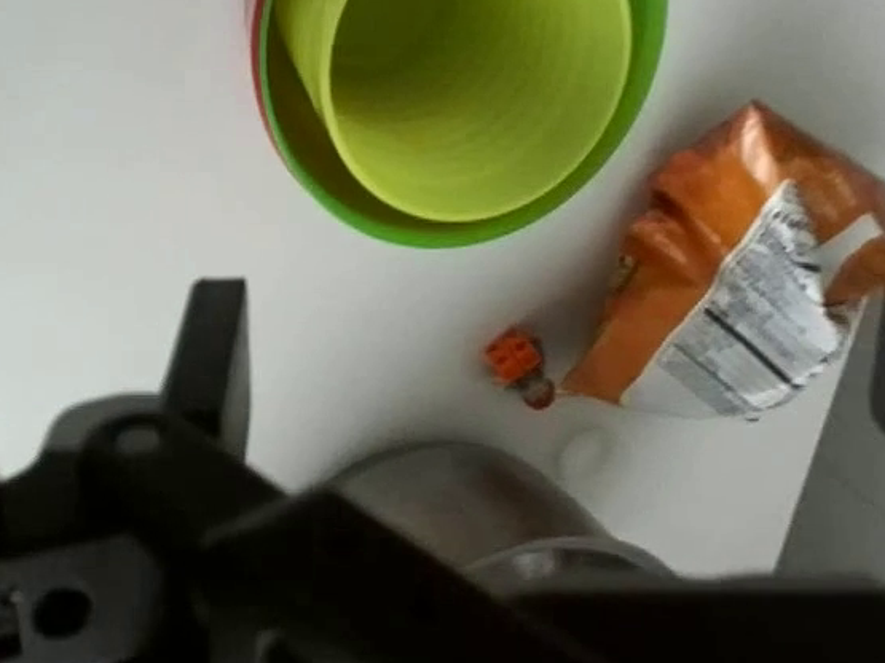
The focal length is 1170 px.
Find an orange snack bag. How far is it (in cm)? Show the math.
Pixel: (774, 235)
Endpoints: (669, 411), (833, 150)
Apparent span = √((833 - 669)² + (411 - 150)²) = 308 px
Real span ≈ 11.1 cm
Depth = focal length × real span / apparent span = 1170 × 11.1 / 308 = 42.2 cm
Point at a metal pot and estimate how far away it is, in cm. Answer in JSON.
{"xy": [455, 493], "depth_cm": 41.5}
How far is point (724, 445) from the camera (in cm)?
50.9
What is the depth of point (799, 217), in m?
0.40
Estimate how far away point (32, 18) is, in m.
0.33
